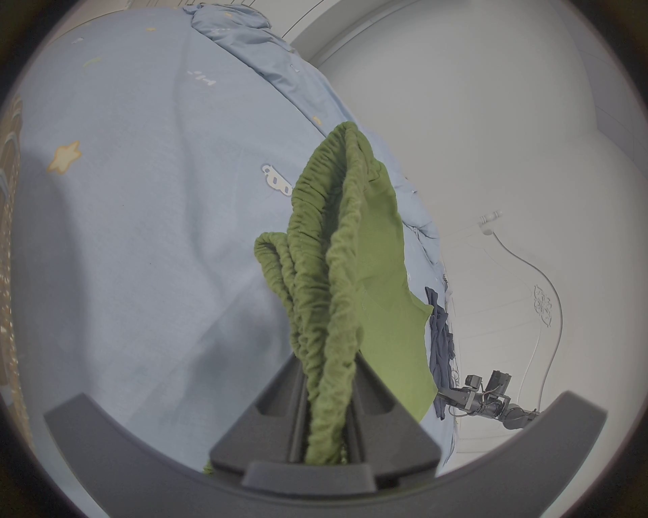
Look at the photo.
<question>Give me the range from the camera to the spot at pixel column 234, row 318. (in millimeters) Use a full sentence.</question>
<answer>In this image, the depth of the spot at pixel column 234, row 318 is roughly 121 millimeters.</answer>
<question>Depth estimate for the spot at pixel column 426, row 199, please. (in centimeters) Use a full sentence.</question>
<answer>The distance from the camera to the spot at pixel column 426, row 199 is 152.4 centimeters.</answer>
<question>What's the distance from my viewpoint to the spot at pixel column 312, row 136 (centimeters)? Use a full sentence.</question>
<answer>The spot at pixel column 312, row 136 has a depth from the camera of 32.4 centimeters.</answer>
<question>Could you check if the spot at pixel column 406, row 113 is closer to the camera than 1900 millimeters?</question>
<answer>yes</answer>
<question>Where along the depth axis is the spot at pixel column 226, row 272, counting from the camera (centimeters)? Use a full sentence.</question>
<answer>The spot at pixel column 226, row 272 lies at roughly 12.8 centimeters from the camera.</answer>
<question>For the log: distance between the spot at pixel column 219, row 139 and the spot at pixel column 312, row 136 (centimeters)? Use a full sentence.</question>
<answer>The estimated distance from the spot at pixel column 312, row 136 to the spot at pixel column 219, row 139 is 22.9 centimeters.</answer>
